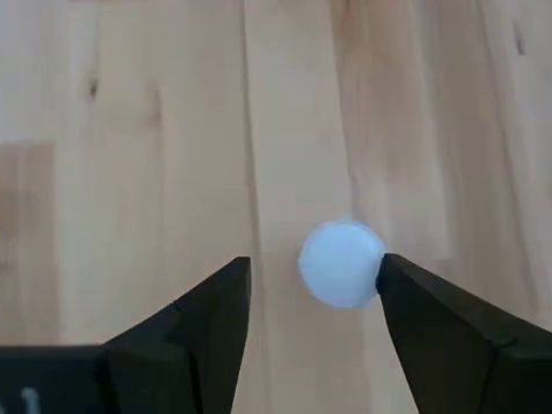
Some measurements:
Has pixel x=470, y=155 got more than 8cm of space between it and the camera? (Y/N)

Y

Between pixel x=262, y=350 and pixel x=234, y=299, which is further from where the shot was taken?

Pixel x=262, y=350

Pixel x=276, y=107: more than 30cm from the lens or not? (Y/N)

N

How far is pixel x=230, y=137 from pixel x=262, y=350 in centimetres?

9.9cm

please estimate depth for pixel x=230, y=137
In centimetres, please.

18.0cm

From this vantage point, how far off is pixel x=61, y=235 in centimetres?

17.5cm

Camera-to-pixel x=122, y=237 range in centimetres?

17.4cm

